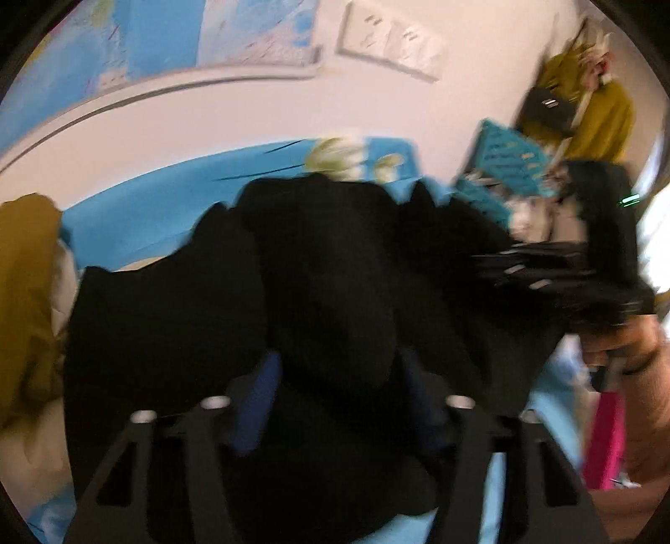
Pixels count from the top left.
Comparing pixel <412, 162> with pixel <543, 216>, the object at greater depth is pixel <543, 216>.
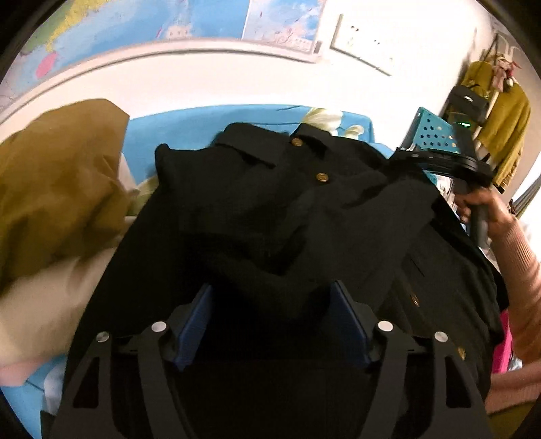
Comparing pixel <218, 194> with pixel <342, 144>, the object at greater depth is pixel <342, 144>.
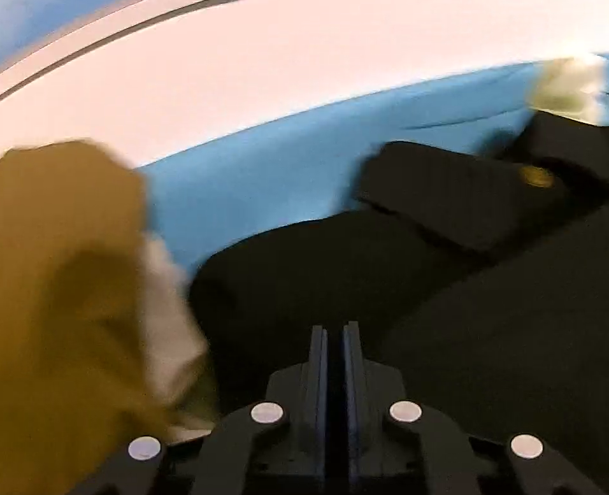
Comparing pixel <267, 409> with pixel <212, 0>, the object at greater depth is pixel <212, 0>.
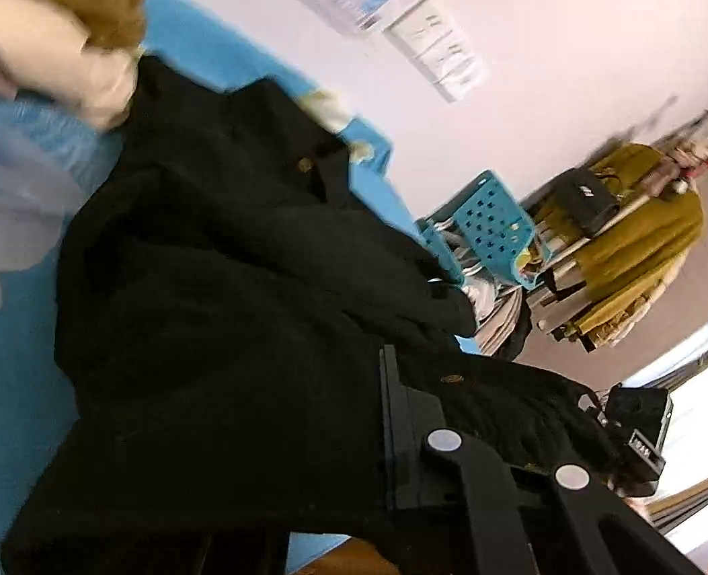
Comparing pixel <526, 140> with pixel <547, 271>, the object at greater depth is pixel <547, 271>.
